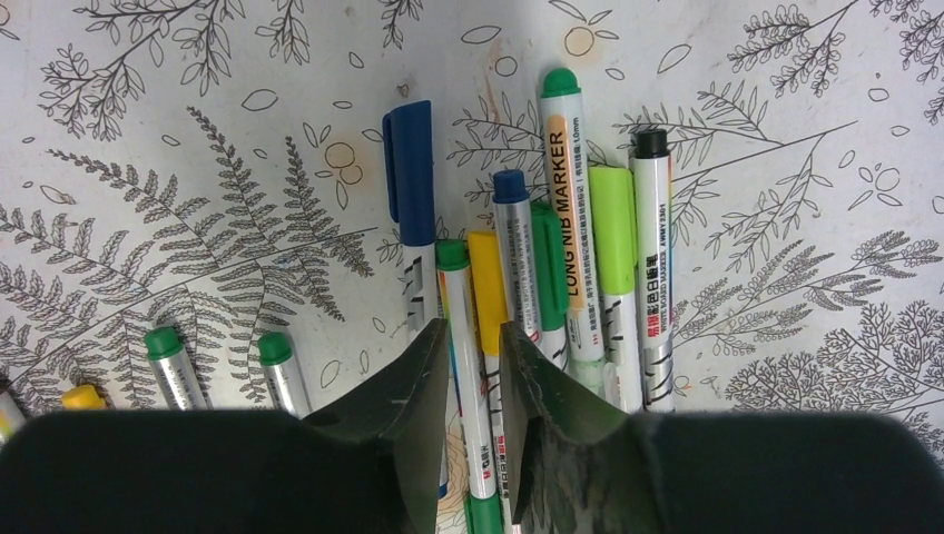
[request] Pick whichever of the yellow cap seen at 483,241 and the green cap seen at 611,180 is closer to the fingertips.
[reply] the yellow cap
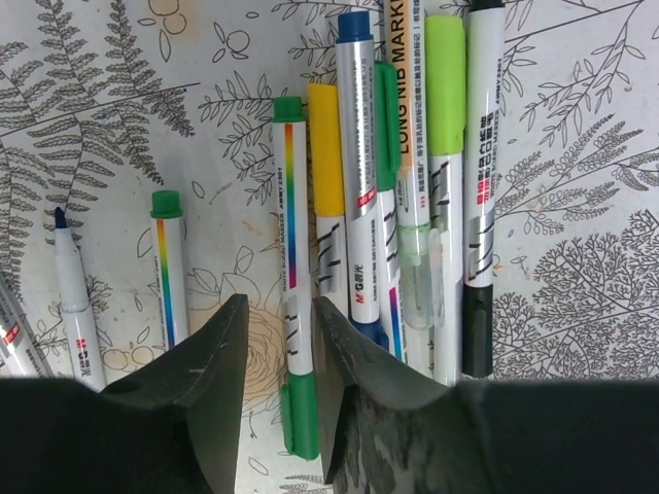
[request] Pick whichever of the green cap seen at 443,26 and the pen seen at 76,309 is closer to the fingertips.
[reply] the pen
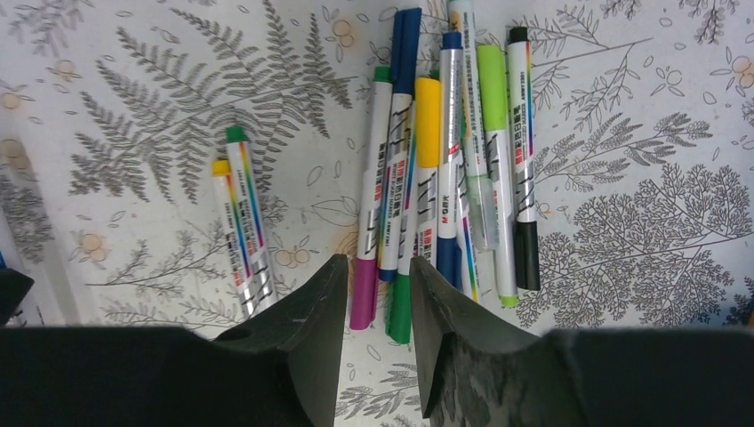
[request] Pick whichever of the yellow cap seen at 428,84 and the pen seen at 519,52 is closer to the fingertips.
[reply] the yellow cap
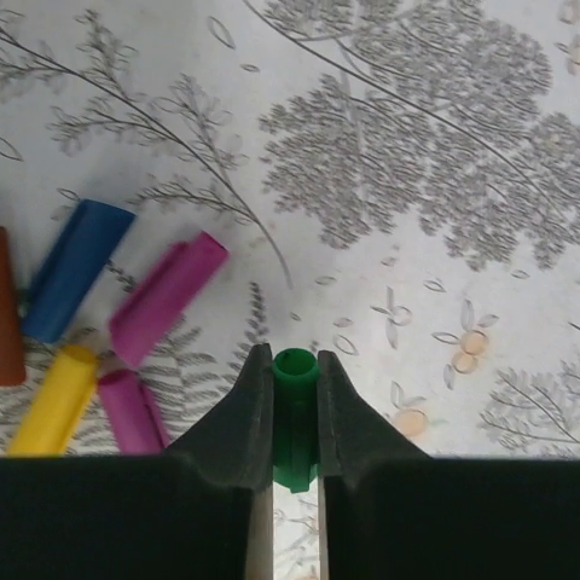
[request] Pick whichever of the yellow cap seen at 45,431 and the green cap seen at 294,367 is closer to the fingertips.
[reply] the green cap
